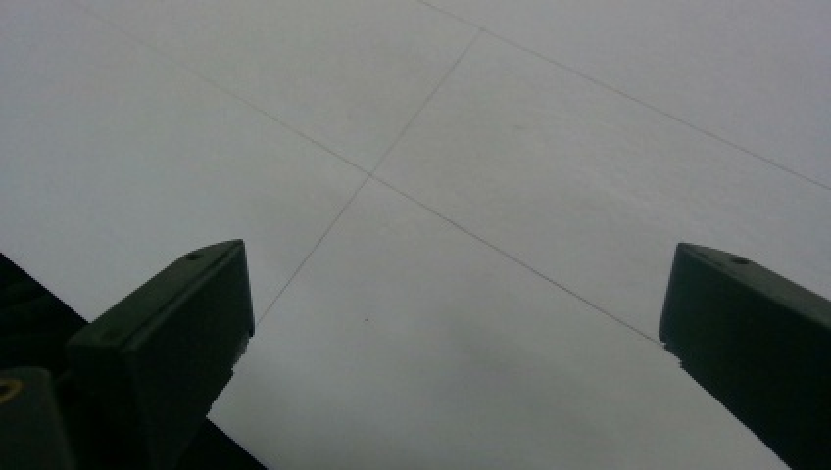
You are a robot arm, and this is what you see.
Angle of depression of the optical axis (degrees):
71
